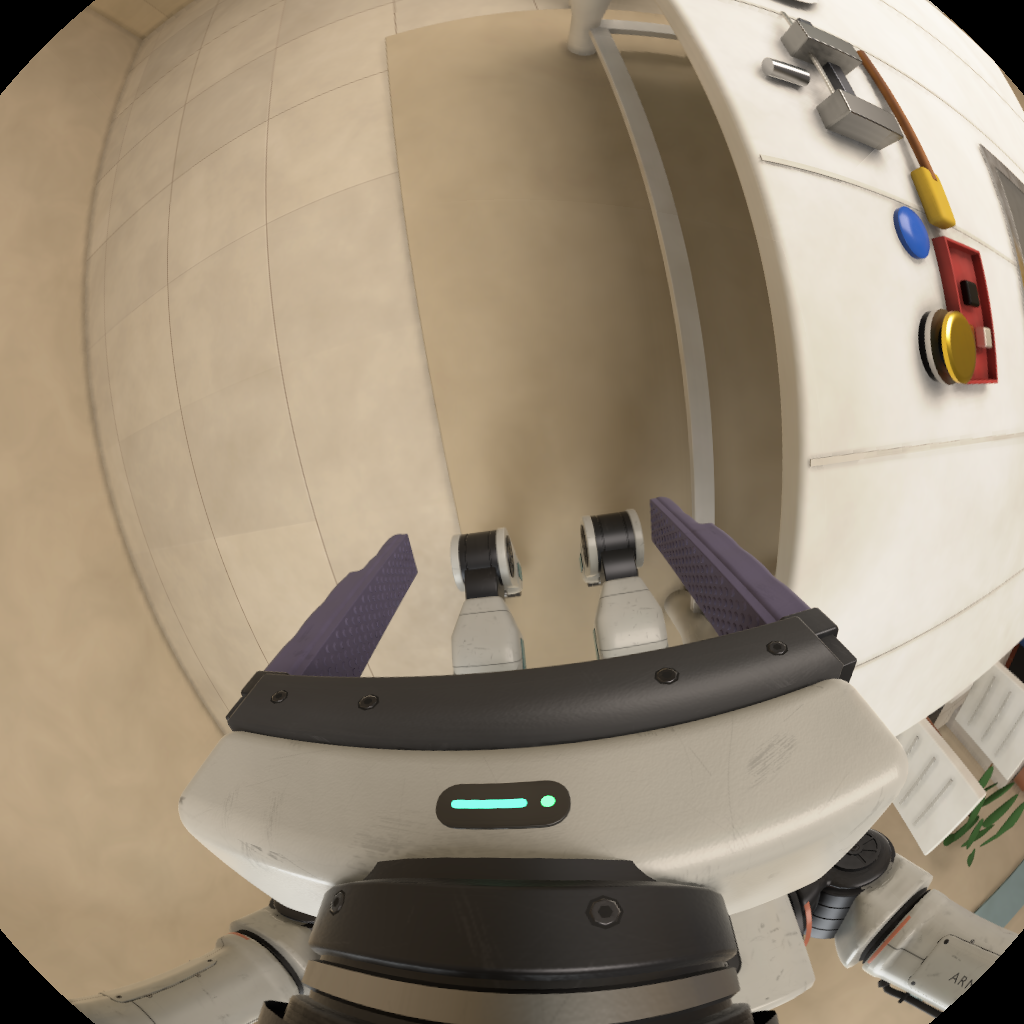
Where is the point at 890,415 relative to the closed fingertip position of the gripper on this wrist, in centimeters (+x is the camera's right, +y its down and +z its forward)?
(45.9, -13.3, 11.6)

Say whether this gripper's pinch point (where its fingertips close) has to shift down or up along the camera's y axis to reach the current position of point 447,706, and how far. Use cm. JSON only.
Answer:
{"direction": "down", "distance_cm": 2.3}

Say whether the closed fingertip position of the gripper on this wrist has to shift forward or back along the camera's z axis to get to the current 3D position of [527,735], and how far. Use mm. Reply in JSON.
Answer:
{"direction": "back", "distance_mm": 149}

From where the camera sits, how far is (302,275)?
0.95 meters

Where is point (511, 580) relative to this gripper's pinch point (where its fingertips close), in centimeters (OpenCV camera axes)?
(-1.0, 12.0, 55.7)

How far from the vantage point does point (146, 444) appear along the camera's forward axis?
1.14 metres

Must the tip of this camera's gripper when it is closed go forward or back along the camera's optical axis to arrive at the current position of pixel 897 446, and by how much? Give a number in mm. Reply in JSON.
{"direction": "forward", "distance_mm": 126}

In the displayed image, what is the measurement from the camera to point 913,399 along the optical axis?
12.30 inches

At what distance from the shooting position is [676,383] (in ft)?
3.29

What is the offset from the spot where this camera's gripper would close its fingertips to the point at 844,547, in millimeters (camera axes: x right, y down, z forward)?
(410, 31, 170)

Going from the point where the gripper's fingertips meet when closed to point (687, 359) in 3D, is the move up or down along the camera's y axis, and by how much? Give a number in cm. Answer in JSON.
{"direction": "up", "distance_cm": 38.4}

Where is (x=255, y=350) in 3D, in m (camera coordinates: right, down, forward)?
(-0.830, -0.522, 1.029)

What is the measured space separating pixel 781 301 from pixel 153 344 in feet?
6.18

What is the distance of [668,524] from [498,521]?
983mm

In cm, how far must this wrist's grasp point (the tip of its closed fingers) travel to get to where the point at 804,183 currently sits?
50.1

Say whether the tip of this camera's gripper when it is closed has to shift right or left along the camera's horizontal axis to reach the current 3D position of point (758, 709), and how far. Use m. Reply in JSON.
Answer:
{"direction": "right", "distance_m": 0.031}

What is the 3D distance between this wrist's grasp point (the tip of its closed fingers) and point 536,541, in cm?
95.8

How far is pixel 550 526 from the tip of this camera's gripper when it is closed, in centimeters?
94.3

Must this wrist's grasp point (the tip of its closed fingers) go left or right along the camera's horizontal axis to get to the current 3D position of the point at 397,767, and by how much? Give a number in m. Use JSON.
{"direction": "left", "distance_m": 0.028}

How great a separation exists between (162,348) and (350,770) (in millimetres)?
1764
